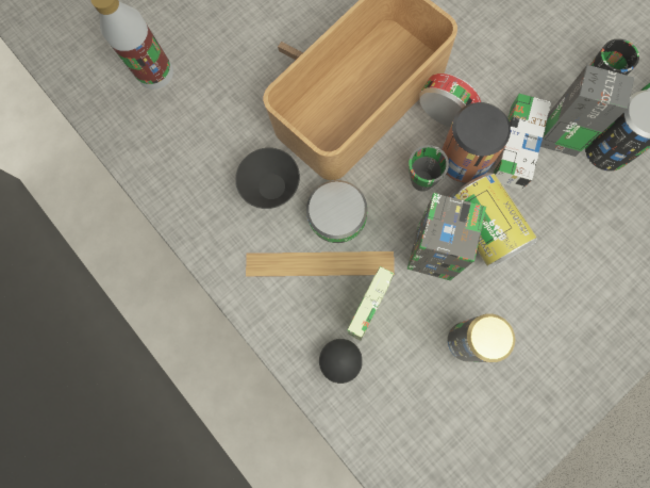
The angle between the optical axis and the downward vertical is 13°.
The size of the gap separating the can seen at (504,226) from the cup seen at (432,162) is 2.5 centimeters.
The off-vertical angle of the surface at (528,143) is 90°.
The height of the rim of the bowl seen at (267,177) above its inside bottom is 3.8 centimeters.
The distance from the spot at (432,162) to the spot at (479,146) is 9.1 centimeters.
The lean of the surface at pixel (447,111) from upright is 0°.
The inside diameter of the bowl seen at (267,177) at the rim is 8.7 centimeters.
